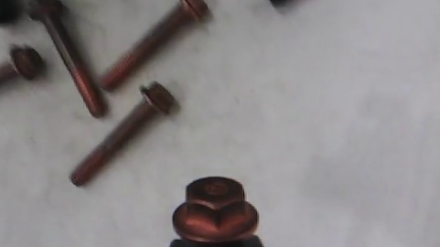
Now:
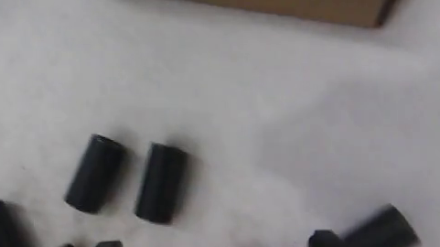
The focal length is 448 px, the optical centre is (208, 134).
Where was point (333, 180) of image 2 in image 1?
out of view
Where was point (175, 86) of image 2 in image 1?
out of view
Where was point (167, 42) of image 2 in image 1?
out of view
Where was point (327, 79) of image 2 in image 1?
out of view
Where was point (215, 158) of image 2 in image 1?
out of view
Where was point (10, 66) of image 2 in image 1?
out of view
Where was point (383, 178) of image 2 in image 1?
out of view
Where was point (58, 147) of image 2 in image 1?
out of view
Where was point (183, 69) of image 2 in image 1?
out of view
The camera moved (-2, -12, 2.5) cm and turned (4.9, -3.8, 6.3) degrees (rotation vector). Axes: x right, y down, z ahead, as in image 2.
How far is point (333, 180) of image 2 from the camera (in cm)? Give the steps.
Match in image 1: out of view, so can't triangulate
Depth ≈ 19.2 cm
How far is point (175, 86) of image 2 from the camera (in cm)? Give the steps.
Match in image 1: out of view, so can't triangulate
Depth ≈ 20.9 cm
